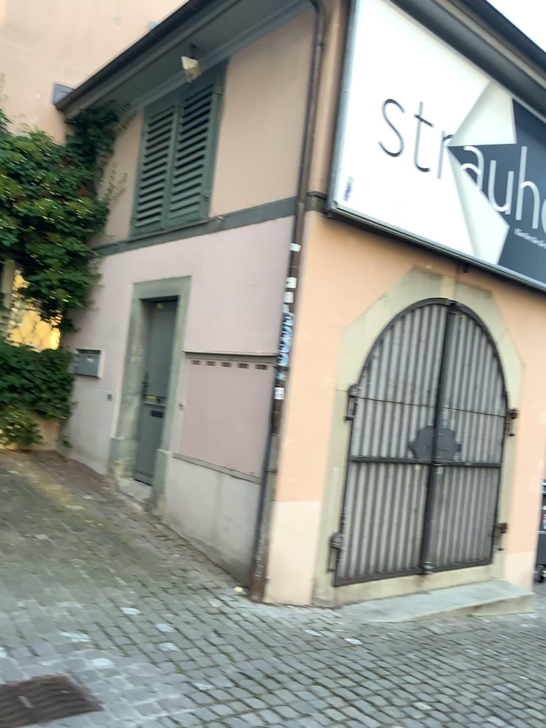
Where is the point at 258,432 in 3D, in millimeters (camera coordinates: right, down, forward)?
(-99, 574, 4562)

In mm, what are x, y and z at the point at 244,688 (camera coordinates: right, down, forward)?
(-133, 1616, 2945)

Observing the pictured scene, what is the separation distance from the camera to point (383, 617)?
15.2 ft

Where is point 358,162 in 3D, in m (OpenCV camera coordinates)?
(0.66, -1.47, 4.60)

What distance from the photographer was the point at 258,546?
4.43 metres

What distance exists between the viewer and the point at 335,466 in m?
4.98

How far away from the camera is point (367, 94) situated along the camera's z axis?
4.61m

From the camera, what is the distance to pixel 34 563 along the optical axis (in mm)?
3990

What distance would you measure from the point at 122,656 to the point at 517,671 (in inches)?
103

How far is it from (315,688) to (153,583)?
147cm

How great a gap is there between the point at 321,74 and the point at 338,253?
1343 millimetres

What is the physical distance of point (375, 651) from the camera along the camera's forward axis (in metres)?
3.86

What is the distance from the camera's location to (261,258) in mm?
4754

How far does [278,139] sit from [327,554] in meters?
3.42

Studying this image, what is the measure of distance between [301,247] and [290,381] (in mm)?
1007

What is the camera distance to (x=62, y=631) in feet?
10.5

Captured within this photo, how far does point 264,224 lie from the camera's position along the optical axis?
4789 mm
